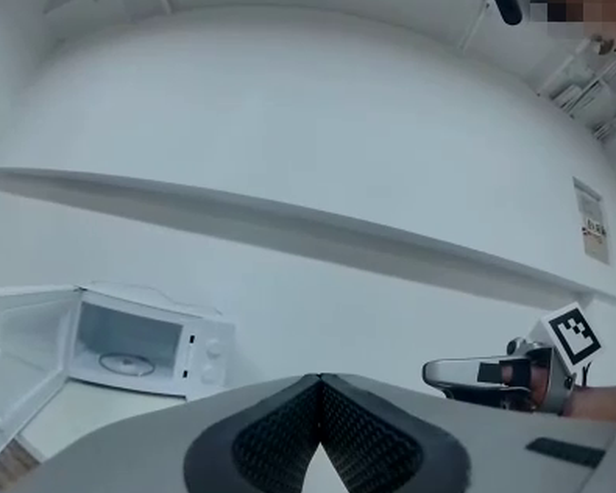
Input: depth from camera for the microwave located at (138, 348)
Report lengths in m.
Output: 0.707 m
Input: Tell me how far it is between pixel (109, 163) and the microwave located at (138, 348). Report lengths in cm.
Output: 91.0 cm
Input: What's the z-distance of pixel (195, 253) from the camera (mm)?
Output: 1009 mm
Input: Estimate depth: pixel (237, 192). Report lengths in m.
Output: 0.913 m
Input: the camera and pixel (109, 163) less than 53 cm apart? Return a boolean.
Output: false
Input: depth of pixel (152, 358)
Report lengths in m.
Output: 0.704 m
